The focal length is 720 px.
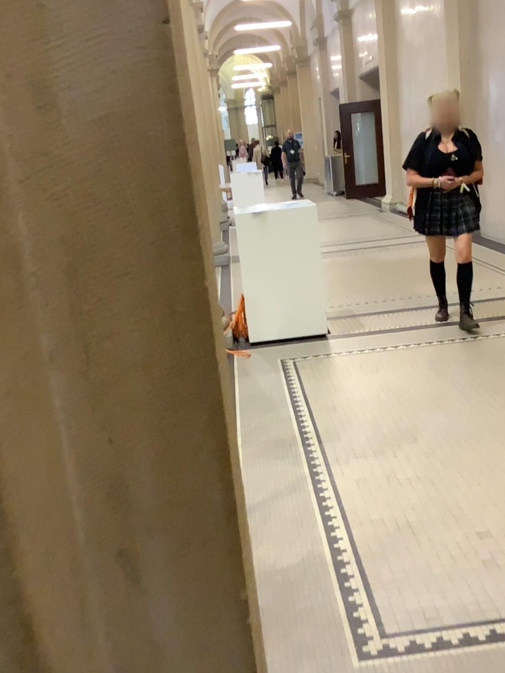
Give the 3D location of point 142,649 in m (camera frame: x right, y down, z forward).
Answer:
(-0.14, 0.40, 0.93)

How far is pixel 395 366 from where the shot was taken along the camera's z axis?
456 cm

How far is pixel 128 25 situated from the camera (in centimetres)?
74

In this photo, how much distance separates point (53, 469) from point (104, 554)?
0.15 m

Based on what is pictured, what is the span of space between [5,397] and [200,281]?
0.79 feet

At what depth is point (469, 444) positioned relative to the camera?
3.34m

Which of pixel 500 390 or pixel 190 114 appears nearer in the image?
pixel 190 114

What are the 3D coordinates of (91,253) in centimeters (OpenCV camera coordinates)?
(-18, -9, 80)

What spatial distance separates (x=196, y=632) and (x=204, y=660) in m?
0.04

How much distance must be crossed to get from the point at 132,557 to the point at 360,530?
1.97 m

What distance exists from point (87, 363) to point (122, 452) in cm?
11

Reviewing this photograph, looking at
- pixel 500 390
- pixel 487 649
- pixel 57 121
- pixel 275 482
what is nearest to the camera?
pixel 57 121

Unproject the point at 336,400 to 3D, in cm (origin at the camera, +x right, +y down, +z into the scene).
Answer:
(48, 37, 411)

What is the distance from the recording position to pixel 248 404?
4181mm

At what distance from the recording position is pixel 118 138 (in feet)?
2.51

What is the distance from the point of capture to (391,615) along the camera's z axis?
87.8 inches

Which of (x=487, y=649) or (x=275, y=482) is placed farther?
(x=275, y=482)

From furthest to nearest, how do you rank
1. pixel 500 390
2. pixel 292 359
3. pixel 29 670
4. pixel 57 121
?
1. pixel 292 359
2. pixel 500 390
3. pixel 57 121
4. pixel 29 670

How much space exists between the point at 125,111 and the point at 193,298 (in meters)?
0.21

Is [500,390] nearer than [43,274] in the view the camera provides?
No

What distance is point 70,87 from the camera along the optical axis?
75 centimetres

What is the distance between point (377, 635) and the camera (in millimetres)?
2149

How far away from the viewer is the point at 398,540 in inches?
103
